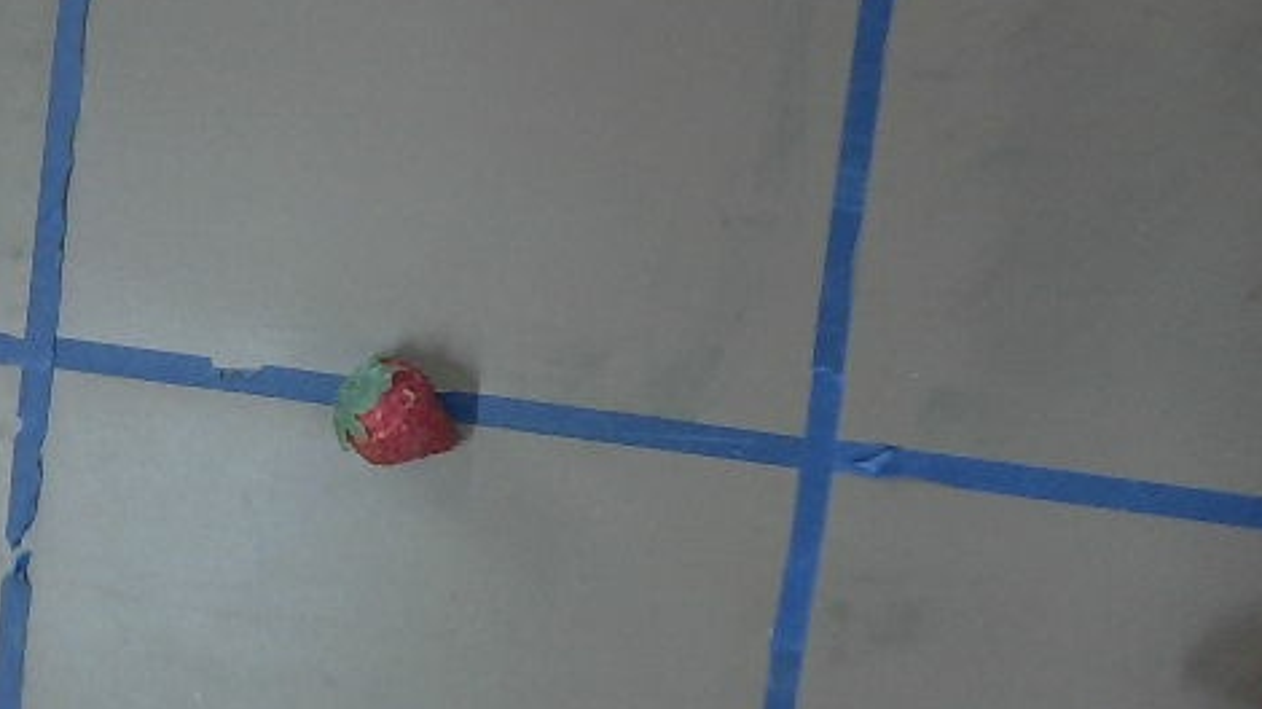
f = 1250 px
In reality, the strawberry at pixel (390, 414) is 30 mm wide.
